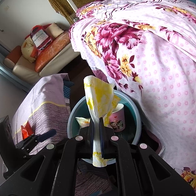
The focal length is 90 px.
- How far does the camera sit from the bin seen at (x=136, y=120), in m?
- about 0.221 m
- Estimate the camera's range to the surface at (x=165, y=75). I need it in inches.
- about 4.5 in
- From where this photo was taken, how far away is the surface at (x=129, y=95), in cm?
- about 25.9 cm
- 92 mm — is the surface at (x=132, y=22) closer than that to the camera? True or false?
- false
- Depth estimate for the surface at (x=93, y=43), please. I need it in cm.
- about 28.1 cm
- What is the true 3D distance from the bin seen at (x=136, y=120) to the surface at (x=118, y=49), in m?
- about 0.185 m
